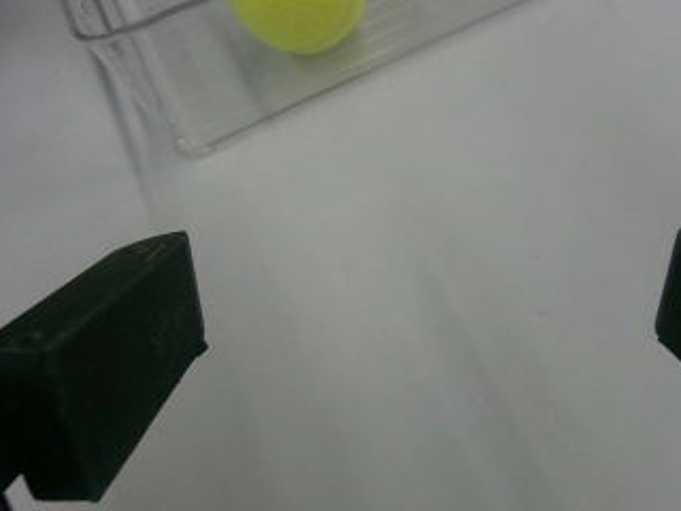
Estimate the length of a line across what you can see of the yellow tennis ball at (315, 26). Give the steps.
True size ≈ 5.2 cm
Edge pixels: (247, 26), (354, 26)
Apparent size = 354 - 247 = 107 px
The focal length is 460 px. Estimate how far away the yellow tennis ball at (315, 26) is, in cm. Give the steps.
Distance = focal length · true size / apparent size = 460 · 5.2 / 107 = 22.4 cm
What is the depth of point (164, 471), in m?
0.183
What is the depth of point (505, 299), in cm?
19.9
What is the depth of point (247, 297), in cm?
20.6
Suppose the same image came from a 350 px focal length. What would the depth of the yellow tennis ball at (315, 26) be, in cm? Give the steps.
Distance = focal length · true size / apparent size = 350 · 5.2 / 107 = 17.0 cm
